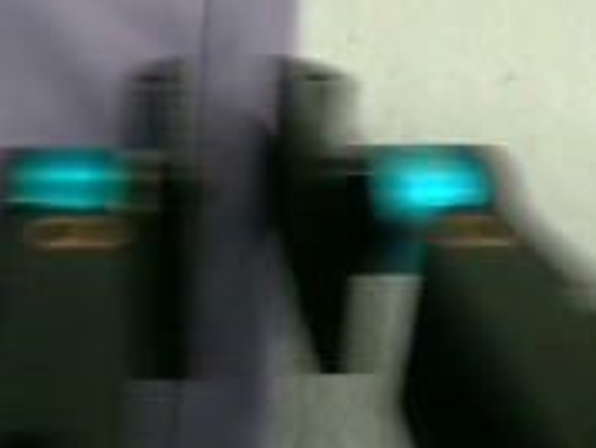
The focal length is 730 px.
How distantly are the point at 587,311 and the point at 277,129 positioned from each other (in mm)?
42

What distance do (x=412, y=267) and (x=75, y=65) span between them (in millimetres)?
59

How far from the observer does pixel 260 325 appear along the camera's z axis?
0.096 meters

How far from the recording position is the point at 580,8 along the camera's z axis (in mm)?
132

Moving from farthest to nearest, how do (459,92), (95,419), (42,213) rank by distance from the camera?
(459,92)
(42,213)
(95,419)

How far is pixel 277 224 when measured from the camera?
0.309ft

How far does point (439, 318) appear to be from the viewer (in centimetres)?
7.4

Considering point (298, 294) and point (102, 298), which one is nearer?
point (102, 298)

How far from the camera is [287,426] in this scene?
9.4 cm

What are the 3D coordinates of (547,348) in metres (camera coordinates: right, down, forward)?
(0.020, 0.010, 0.067)

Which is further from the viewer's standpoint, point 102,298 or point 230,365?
point 230,365

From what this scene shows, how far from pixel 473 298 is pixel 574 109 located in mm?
65

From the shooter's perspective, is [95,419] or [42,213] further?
[42,213]

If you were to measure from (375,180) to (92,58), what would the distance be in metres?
0.049

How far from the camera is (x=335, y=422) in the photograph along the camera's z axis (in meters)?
0.100

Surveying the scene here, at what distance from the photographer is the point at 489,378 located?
6.6 cm

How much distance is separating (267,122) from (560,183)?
0.048 metres

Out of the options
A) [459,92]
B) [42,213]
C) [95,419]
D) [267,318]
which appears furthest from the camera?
[459,92]

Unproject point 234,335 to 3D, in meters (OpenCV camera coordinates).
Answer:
(-0.009, 0.014, 0.095)

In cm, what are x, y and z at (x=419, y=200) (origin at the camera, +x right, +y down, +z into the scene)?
(1.3, -0.3, 8.6)

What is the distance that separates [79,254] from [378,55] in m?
0.070

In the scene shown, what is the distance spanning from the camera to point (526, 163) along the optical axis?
0.120 meters

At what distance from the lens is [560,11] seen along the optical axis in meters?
0.132
